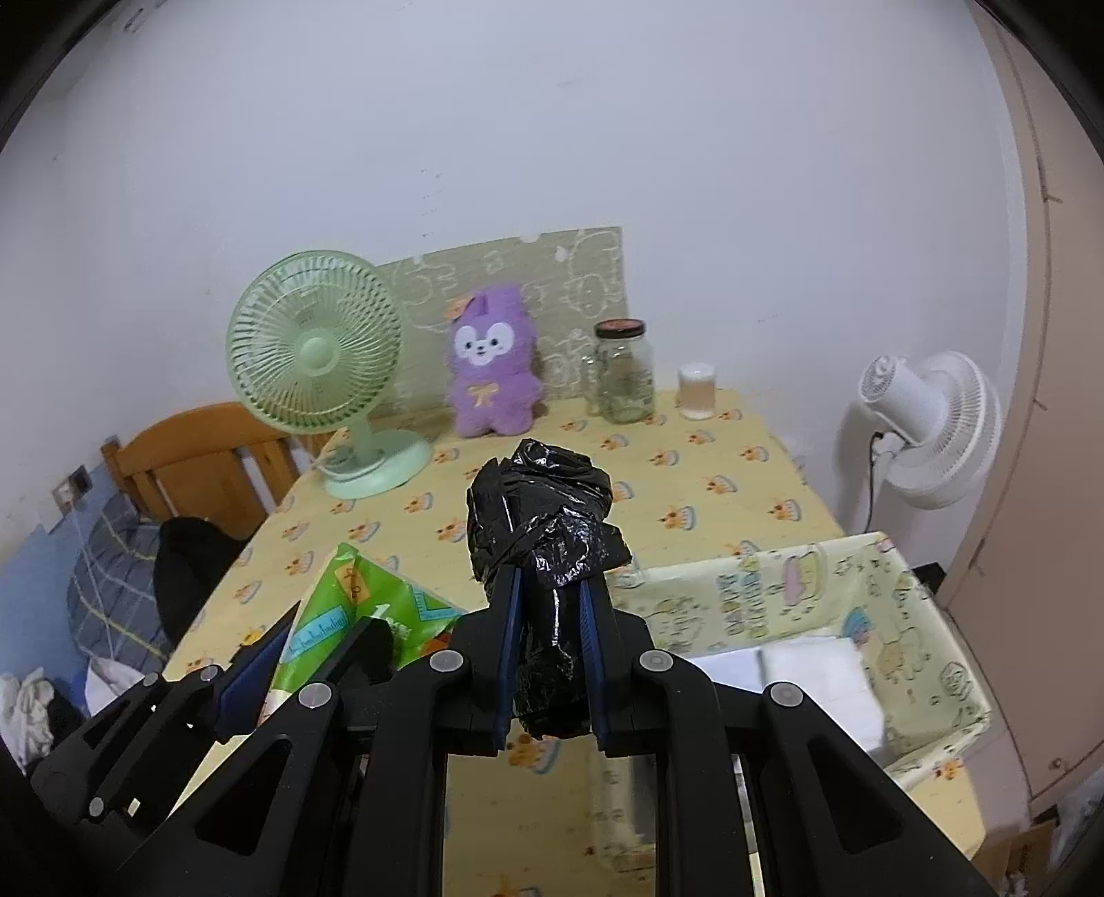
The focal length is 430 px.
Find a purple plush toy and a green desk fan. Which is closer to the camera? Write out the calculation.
Purple plush toy: at (496, 387), depth ≈ 58.5 cm
Green desk fan: at (316, 331), depth ≈ 38.3 cm
Compare the depths: 38.3 < 58.5
Closer to the camera: green desk fan
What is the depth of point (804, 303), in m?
0.59
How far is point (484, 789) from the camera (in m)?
0.21
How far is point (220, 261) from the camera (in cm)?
55.8
